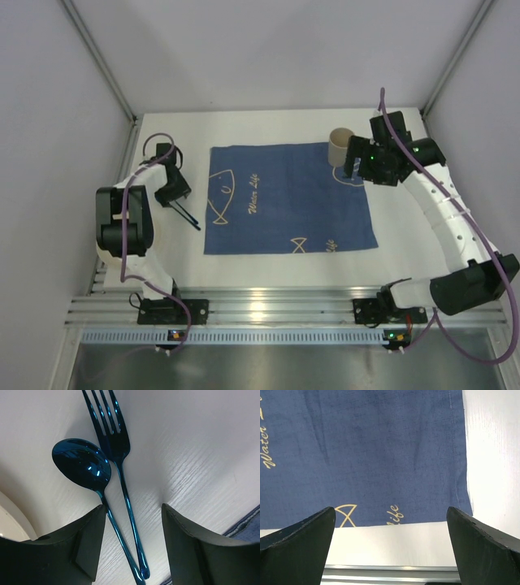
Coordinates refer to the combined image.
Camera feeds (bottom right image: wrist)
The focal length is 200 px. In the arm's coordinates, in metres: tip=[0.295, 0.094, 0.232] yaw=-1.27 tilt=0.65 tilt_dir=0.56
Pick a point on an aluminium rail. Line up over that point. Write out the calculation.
Aluminium rail: at (385, 582)
Spot straight below the gripper: (414, 464)
Error right in the picture ≈ -0.056 m
Error up in the picture ≈ -0.273 m
Picture right, in the arm's axes = (cos(yaw), sin(yaw)) = (cos(-1.27), sin(-1.27)) = (0.296, -0.955)
Picture up, in the arm's axes = (-sin(yaw), cos(yaw)) = (0.955, 0.296)
Move = error right × picture right + error up × picture up = -0.056 × (0.296, -0.955) + (-0.273) × (0.955, 0.296) = (-0.277, -0.027) m
New position = tip + move = (0.295, 0.094) + (-0.277, -0.027) = (0.018, 0.067) m
Length of the move = √((-0.277)² + (-0.027)²) = 0.278 m
Lined up already (within 0.02 m)? 0.278 ≥ 0.02, so no
